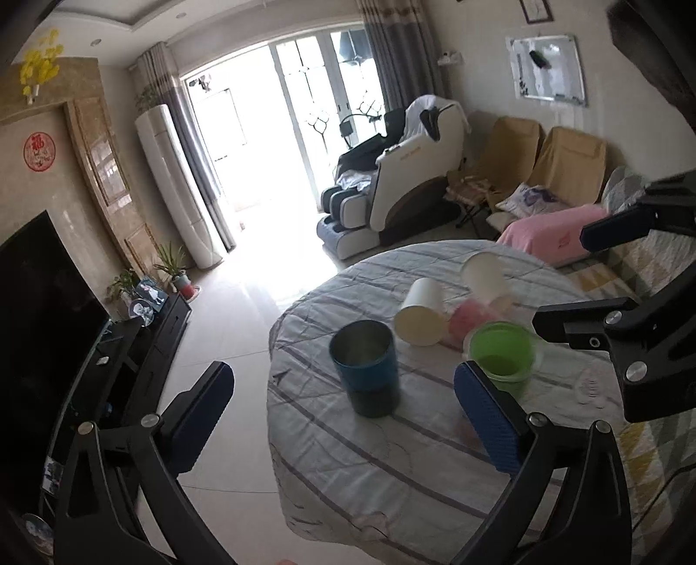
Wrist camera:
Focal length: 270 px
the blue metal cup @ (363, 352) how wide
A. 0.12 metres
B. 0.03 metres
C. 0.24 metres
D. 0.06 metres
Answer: D
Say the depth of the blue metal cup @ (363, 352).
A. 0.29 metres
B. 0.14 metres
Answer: A
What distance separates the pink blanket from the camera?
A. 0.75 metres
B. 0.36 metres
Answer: A
